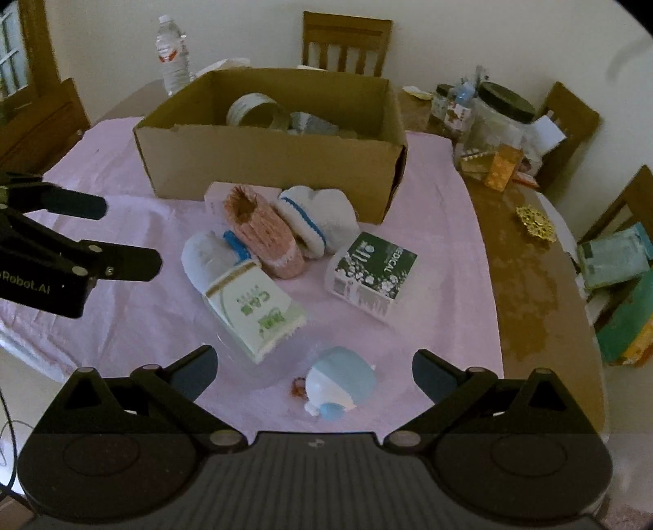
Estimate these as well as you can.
depth check: moving the open cardboard box at (261, 163) to the small blue-white ball-like toy, does it go closer to the camera or farther from it? closer
Do you think the pink knitted bootie is narrow enough for the gripper fingers if they open to 0.73 in? Yes or no? No.
Left or right: which way does the open cardboard box at (261, 163) travel to reach the dark medical box at (372, 271) in this shot? right
Can you tell me if the green-white packet is right or left of the dark medical box at (372, 271) in this shot? left
Direction check: does moving the dark medical box at (372, 271) to the pink knitted bootie mean going left or right in the image? left
Which way in the image, up or down, should the robot move the dark medical box at (372, 271) to put it at the open cardboard box at (261, 163)? up
In this photo, which way must the dark medical box at (372, 271) travel vertically to reach the small blue-white ball-like toy: up or down? down
